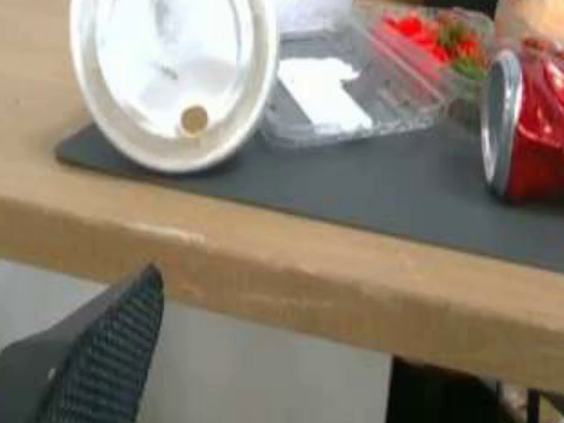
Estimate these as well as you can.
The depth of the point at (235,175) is 27.5 centimeters.
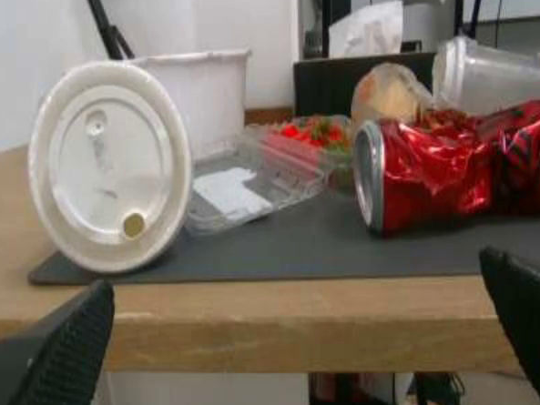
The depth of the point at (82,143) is 23.2 centimeters.
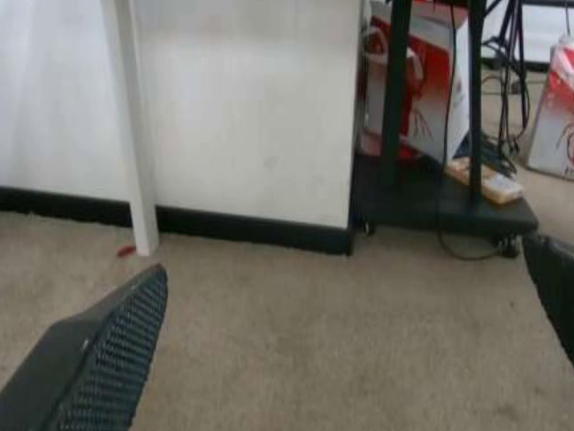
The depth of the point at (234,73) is 87.8 centimeters.
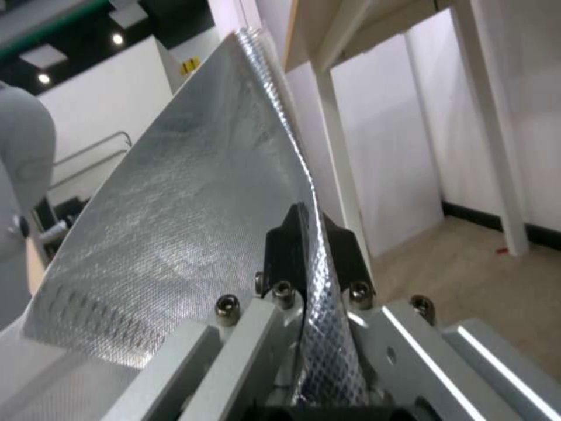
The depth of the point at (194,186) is 16.8 centimeters.
